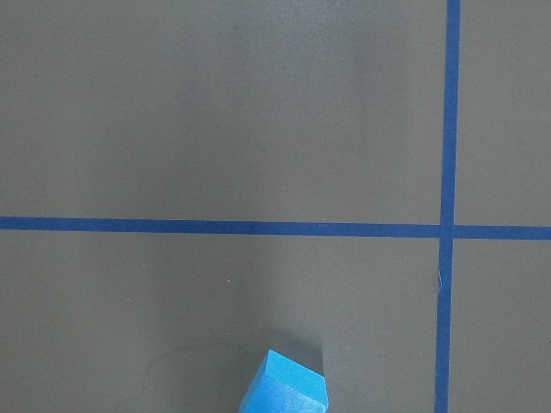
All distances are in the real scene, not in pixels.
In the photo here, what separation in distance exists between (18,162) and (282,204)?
0.208m

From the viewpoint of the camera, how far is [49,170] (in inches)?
13.89

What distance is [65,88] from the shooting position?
352mm

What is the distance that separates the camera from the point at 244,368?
1.147 ft

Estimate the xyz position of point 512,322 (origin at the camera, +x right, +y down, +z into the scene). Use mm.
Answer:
(182, 90, 341)

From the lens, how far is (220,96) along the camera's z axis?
1.140 ft

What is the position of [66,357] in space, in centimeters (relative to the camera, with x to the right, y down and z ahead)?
(-16.4, 11.9, 35.4)

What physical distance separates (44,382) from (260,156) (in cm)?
24.6

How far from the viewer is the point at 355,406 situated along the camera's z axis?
0.347 m

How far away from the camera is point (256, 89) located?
34.7cm

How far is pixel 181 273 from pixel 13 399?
0.168 m

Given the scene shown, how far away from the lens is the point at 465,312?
13.49 inches

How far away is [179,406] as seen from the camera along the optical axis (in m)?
0.352

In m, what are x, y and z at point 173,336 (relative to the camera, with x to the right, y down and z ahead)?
(-0.079, 0.101, 0.351)

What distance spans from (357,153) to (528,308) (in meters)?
0.177

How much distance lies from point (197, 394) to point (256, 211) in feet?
0.494

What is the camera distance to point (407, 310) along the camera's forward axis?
0.344 metres

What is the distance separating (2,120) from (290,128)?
22.5cm
